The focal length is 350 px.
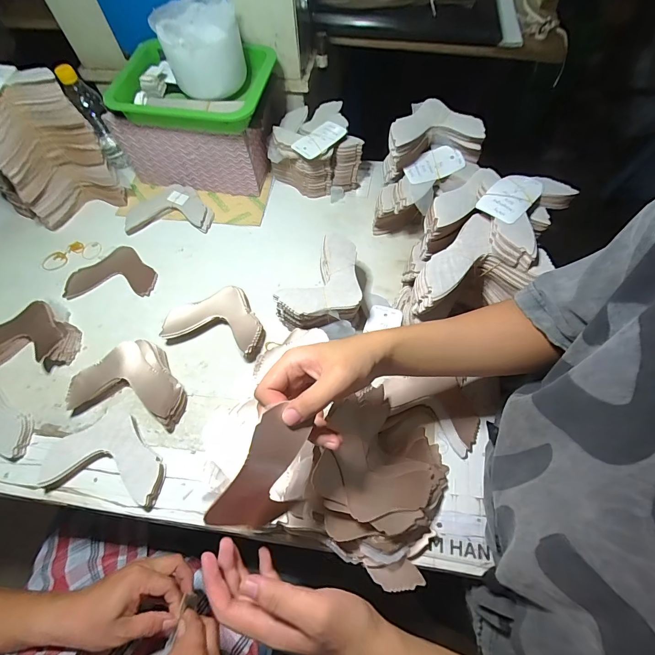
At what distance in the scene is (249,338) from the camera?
540mm

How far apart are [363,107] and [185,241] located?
2.076 ft

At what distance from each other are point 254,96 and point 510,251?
0.458 metres

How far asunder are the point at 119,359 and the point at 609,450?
582mm

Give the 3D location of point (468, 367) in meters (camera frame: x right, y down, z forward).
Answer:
(0.152, 0.043, 0.379)

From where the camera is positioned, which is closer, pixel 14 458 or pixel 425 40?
pixel 14 458

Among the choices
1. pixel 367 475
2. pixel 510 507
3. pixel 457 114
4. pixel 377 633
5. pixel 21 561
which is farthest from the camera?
pixel 21 561

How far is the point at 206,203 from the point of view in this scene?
27.84 inches

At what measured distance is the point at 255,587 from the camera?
0.273 metres

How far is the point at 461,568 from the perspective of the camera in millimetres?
428

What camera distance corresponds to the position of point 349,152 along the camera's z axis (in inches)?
25.96

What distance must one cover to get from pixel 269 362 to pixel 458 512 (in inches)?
12.67

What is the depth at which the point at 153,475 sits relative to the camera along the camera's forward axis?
1.507ft

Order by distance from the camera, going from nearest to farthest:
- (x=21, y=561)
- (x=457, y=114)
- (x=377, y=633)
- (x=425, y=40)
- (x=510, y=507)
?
(x=377, y=633) < (x=510, y=507) < (x=457, y=114) < (x=425, y=40) < (x=21, y=561)

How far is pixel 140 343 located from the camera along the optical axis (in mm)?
534

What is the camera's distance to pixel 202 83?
0.563m

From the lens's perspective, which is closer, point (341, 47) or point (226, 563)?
point (226, 563)

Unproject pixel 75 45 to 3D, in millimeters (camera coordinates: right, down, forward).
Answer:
(-490, -548, 681)

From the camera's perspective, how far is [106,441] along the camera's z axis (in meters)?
0.477

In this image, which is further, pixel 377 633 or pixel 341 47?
pixel 341 47

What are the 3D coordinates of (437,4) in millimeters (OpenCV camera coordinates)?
(220, -649, 706)

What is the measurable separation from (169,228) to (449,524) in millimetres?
682

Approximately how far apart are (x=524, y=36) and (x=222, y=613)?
1.126 metres
